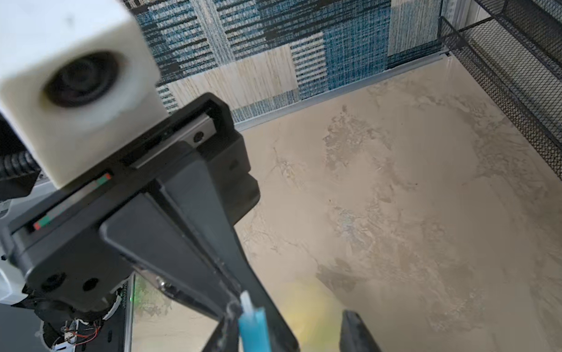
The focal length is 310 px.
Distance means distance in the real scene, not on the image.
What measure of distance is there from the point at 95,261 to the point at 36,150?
0.064 metres

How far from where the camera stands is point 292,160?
1.872 ft

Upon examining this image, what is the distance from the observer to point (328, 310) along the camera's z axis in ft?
1.407

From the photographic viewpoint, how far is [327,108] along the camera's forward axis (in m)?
0.616

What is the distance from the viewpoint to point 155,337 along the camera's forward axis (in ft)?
1.531

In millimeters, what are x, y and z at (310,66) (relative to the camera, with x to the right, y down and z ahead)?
(63, -218, 644)

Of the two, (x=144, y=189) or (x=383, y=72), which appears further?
(x=383, y=72)

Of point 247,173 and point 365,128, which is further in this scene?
point 365,128

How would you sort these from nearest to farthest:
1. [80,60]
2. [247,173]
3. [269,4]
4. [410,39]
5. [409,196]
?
[80,60] < [247,173] < [409,196] < [269,4] < [410,39]

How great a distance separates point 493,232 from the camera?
429 millimetres

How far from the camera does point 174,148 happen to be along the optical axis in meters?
0.131

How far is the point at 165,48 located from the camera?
1.811ft

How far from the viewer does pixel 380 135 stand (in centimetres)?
55.4

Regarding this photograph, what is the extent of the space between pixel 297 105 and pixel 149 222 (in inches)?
24.36

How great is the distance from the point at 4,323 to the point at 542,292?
0.792 meters

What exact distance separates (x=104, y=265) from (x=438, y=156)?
0.507 meters

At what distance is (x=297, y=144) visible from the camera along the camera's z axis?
58.6cm

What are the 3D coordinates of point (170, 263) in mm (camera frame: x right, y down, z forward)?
(-39, 28, 113)

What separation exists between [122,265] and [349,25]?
1.922ft

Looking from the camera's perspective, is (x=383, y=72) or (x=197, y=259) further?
(x=383, y=72)

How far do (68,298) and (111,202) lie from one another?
4.4cm

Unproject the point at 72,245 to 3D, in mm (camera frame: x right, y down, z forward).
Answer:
(-74, 23, 114)

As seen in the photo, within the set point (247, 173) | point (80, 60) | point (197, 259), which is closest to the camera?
point (80, 60)
